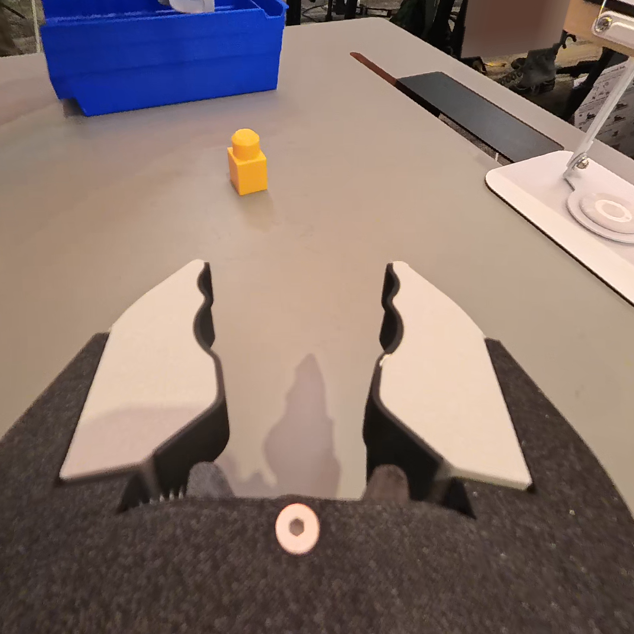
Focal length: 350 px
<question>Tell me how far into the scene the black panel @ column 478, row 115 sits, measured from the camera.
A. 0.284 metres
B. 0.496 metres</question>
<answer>B.</answer>
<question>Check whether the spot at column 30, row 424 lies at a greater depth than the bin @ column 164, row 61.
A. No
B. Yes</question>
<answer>A.</answer>
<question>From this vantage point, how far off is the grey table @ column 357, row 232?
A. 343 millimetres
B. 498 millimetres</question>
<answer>A.</answer>
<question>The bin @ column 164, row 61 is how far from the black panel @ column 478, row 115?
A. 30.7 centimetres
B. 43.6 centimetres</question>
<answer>B.</answer>
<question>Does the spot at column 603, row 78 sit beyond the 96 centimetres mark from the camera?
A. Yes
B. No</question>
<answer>A.</answer>
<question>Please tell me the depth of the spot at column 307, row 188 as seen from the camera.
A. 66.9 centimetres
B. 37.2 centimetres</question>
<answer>B.</answer>
